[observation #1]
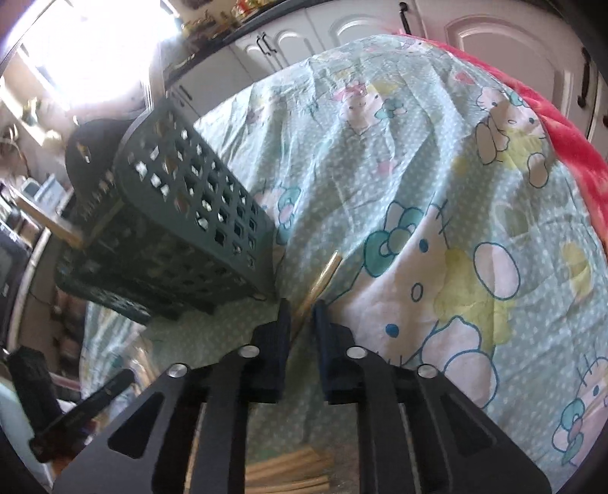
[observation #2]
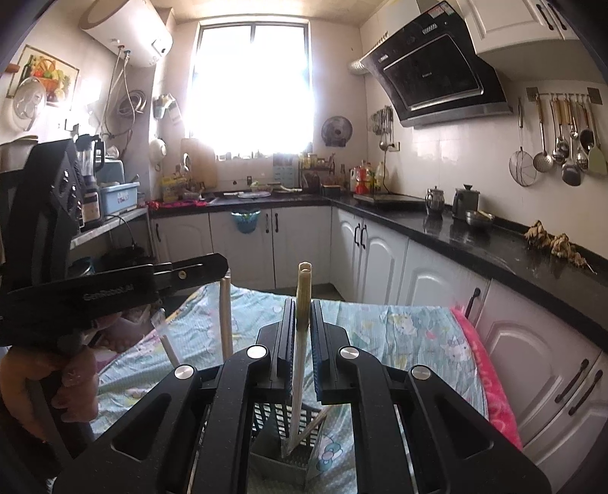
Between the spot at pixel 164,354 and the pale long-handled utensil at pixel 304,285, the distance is 47.5 centimeters.
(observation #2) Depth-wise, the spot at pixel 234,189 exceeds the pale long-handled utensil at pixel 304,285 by 180.5 centimeters.
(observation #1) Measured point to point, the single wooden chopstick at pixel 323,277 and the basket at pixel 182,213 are 8.3 centimeters apart.
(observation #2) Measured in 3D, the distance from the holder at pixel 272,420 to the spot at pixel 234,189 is 192.9 centimeters.
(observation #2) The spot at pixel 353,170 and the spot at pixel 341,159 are 23.8 centimeters apart.
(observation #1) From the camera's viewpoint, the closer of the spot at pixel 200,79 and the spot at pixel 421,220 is the spot at pixel 421,220.
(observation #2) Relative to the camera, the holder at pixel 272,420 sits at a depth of 20.8 centimeters.
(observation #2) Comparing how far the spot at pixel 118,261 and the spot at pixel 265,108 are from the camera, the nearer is the spot at pixel 118,261.
